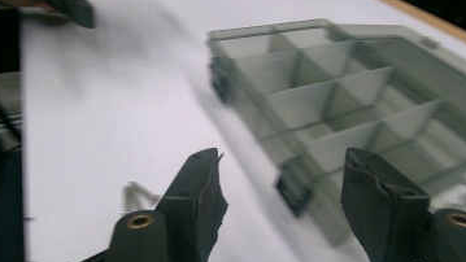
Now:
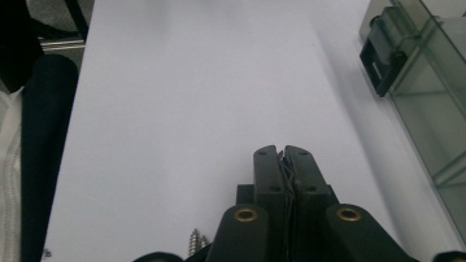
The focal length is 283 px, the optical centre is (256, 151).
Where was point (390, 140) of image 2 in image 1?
[233, 125]
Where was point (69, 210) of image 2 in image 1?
[39, 196]
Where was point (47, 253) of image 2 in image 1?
[29, 220]
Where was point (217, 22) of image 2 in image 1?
[120, 81]
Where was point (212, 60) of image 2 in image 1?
[120, 102]
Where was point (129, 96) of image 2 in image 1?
[66, 130]
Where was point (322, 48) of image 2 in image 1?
[190, 86]
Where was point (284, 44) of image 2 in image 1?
[167, 87]
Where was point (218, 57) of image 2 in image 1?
[124, 100]
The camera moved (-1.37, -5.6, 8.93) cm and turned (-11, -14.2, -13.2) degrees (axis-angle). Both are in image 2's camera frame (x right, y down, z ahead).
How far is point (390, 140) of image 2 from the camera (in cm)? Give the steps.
Same point in image 1: (233, 125)
Lens distortion: small
With the camera's turn undone = (233, 125) rotated by (11, 14.2, 13.2) degrees = (317, 71)
Disparity in x = 317 - 390 = -73 px
Pixels from centre = 317 - 256 = 61 px
Depth = (focal length * move right - pixels from centre * move ahead) / disparity = (283 * (-1.37) - 61 * 8.93) / (-73) = (-387.71 - 544.73) / (-73) = -932.44 / (-73) = 12.8 cm
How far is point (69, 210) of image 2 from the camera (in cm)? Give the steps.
Same point in image 1: (39, 196)
Lens distortion: small
With the camera's turn undone = (39, 196) rotated by (11, 14.2, 13.2) degrees = (135, 103)
Disparity in y = 103 - 210 = -107 px
Pixels from centre = 103 - 151 = -48 px
Depth = (focal length * move down - pixels from centre * move ahead) / disparity = (283 * (-5.6) - (-48) * 8.93) / (-107) = (-1584.8 - (-428.64)) / (-107) = -1156.16 / (-107) = 10.8 cm
